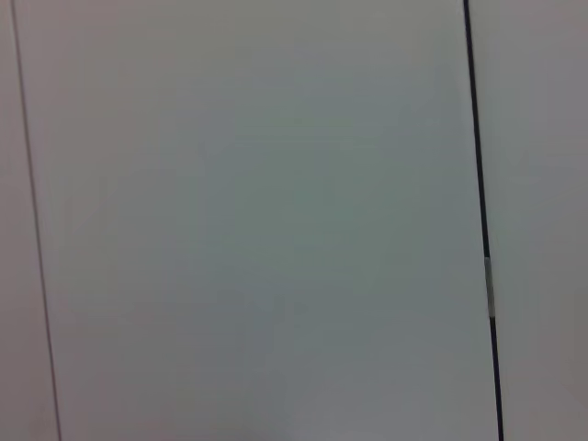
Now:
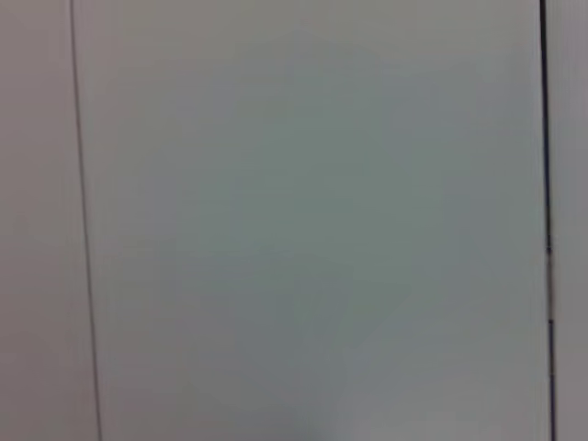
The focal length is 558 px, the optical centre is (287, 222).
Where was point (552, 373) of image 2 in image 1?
[497, 368]
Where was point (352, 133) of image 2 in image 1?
[297, 148]
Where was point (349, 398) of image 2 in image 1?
[309, 405]
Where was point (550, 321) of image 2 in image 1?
[491, 318]
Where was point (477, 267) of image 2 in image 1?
[421, 271]
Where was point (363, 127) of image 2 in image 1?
[307, 142]
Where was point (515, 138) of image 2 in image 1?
[449, 147]
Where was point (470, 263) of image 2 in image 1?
[415, 267]
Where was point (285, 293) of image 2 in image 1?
[241, 306]
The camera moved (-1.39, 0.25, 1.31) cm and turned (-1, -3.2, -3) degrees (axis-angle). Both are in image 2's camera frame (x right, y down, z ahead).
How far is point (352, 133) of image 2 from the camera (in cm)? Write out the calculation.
In image 1: (297, 148)
Lens distortion: small
Corrected for the turn = (297, 148) rotated by (1, 3.2, 3) degrees = (332, 139)
Disparity in x = 332 − 352 = -20 px
Pixels from centre = 332 − 287 = 45 px
Depth = (focal length × move right − pixels from centre × move ahead) / disparity = (558 × (-1.39) − 45 × 1.31) / (-20) = (-775.62 − 58.95) / (-20) = -834.57 / (-20) = 41.7 cm
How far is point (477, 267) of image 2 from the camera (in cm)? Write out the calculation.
In image 1: (421, 271)
Lens distortion: small
Corrected for the turn = (421, 271) rotated by (1, 3.2, 3) degrees = (452, 270)
Disparity in x = 452 − 477 = -25 px
Pixels from centre = 452 − 287 = 165 px
Depth = (focal length × move right − pixels from centre × move ahead) / disparity = (558 × (-1.39) − 165 × 1.31) / (-25) = (-775.62 − 216.15) / (-25) = -991.77 / (-25) = 39.7 cm
